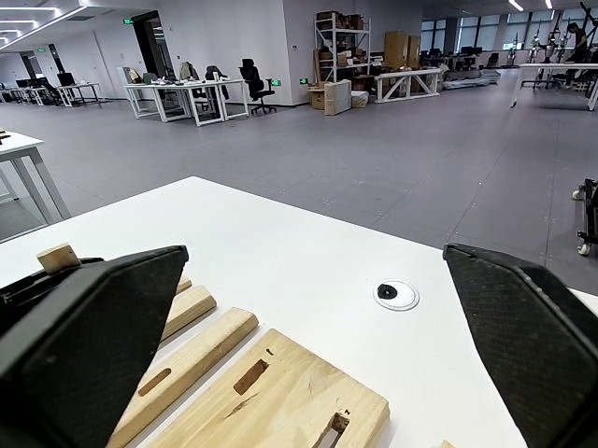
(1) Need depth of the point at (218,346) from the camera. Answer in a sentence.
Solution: The camera sees the point at (218,346) at a depth of 30.3 centimeters.
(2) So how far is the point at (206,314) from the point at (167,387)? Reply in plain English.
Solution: Straight-line distance, the point at (206,314) to the point at (167,387): 11.4 centimeters.
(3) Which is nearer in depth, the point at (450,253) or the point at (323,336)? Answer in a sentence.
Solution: Of the point at (323,336) and the point at (450,253), the one nearer the lens is the point at (450,253).
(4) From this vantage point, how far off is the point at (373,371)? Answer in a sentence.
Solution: Relative to the camera, the point at (373,371) sits at a depth of 28.6 centimeters.
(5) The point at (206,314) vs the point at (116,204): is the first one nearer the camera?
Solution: yes
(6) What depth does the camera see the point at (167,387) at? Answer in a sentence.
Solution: In this image, the depth of the point at (167,387) is roughly 26.7 centimeters.
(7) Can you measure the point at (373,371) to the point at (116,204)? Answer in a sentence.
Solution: The direct distance between the point at (373,371) and the point at (116,204) works out to 73.7 centimeters.
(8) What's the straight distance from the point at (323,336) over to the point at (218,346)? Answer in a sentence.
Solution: Between the point at (323,336) and the point at (218,346), the distance is 11.6 centimeters.
